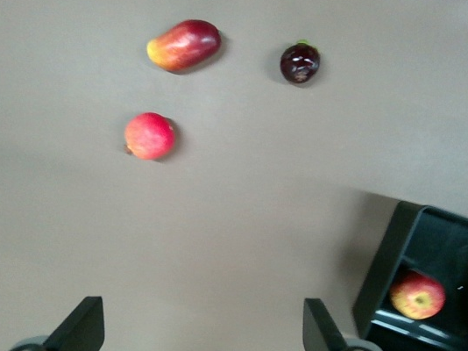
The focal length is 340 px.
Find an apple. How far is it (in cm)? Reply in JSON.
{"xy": [417, 295], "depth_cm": 52.0}
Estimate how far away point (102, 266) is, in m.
0.660
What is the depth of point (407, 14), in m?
0.526
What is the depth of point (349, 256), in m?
0.592
